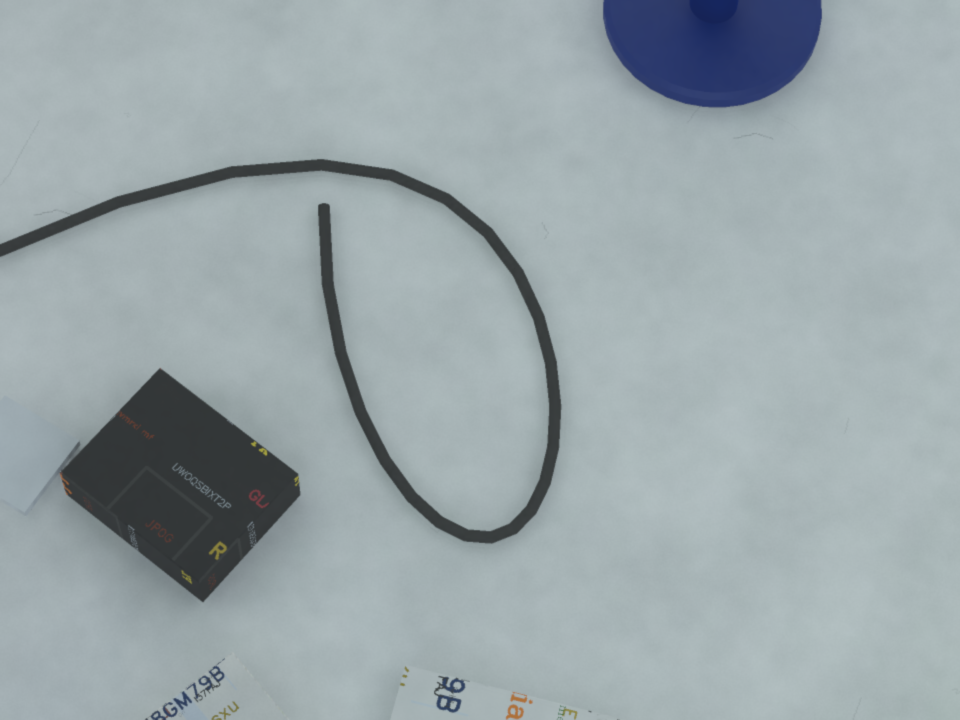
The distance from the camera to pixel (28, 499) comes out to 1.39 metres.
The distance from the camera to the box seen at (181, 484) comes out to 1.37 metres.
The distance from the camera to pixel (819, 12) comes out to 1.51 metres.
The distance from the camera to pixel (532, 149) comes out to 1.49 metres.
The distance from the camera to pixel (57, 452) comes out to 1.40 metres.
